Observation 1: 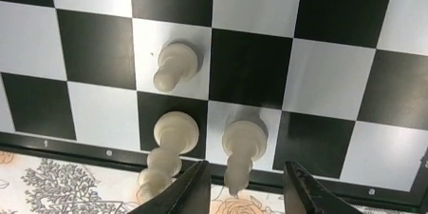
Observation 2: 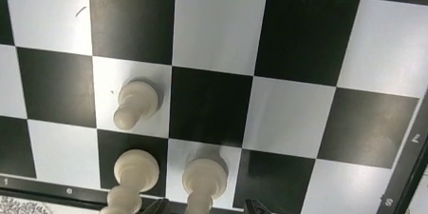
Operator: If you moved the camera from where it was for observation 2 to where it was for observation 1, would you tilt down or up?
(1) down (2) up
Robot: (1)
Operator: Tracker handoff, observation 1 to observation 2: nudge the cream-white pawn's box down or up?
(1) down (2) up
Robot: (1)
